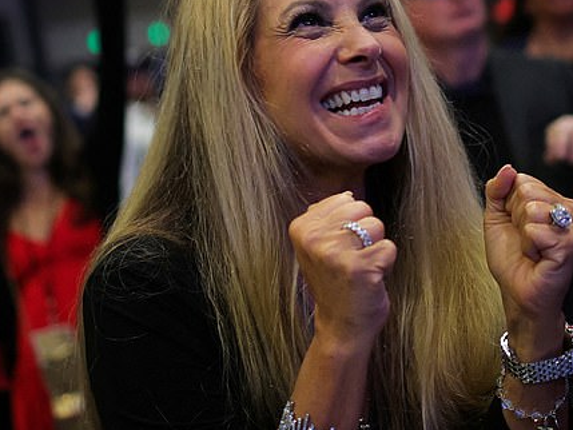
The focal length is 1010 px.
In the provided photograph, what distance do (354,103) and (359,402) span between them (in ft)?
1.57

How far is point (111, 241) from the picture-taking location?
1.57 meters

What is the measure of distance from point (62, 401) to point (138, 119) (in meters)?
2.88

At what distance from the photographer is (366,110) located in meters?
1.55

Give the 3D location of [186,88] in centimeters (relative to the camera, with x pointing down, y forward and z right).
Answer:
(-21, 168, -17)

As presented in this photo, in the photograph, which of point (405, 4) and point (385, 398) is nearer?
point (385, 398)

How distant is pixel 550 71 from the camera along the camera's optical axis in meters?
2.88

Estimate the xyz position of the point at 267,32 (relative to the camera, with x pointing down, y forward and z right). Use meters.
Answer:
(-0.29, 1.61, -0.03)

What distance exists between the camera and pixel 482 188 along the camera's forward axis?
218cm

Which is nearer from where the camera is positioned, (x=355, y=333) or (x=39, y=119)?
(x=355, y=333)

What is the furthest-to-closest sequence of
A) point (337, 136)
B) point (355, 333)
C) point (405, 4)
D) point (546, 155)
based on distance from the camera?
point (546, 155)
point (405, 4)
point (337, 136)
point (355, 333)

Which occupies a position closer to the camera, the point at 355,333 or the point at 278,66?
the point at 355,333

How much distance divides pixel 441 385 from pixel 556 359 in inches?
8.5

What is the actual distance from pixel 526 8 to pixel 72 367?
111 inches

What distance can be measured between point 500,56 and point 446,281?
1490mm

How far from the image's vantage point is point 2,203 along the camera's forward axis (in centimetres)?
332

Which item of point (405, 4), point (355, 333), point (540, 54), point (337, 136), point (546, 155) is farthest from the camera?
point (540, 54)

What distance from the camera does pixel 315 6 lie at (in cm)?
158

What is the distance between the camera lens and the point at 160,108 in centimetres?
176

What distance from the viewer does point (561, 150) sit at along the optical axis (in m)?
2.39

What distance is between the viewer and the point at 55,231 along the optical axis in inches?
127

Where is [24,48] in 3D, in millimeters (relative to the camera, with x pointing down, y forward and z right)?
(-1438, 8604, -2264)

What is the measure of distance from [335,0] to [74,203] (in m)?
1.91
